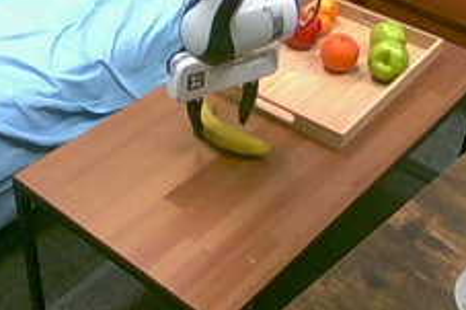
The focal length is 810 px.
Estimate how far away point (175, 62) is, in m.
1.28
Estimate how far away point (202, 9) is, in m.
1.12
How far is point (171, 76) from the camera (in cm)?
129.6
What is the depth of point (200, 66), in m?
1.29
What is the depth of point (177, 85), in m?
1.29
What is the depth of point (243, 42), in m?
1.13
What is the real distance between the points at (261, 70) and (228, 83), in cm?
6.4
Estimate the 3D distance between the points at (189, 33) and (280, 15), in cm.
13.3
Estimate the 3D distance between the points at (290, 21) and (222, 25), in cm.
12.7
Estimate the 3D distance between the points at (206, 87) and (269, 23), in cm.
20.8
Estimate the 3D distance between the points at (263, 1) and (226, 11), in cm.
9.4
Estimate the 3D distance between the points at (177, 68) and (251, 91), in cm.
16.7
